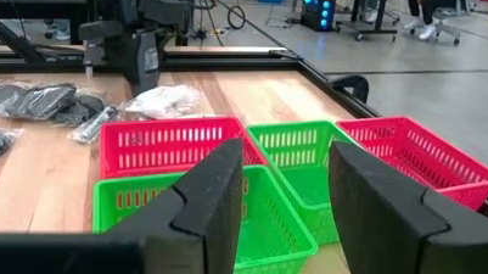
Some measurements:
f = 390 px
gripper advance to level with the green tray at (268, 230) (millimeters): 190
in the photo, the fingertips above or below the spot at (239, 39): below
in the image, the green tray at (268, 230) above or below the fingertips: below
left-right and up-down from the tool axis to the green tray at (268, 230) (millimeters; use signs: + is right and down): 6, 191
